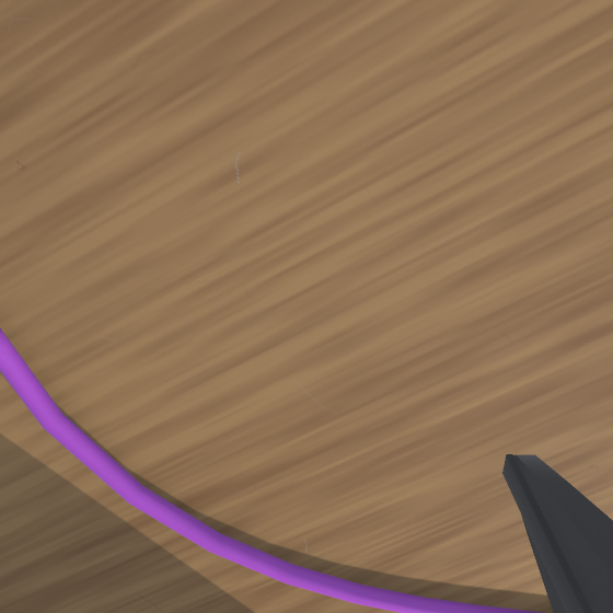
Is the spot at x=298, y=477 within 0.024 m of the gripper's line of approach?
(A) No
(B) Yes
(A)
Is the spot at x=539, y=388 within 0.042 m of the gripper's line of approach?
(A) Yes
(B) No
(B)
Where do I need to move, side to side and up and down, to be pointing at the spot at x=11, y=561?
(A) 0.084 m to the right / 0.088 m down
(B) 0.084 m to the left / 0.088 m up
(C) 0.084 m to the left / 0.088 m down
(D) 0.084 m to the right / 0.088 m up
(C)
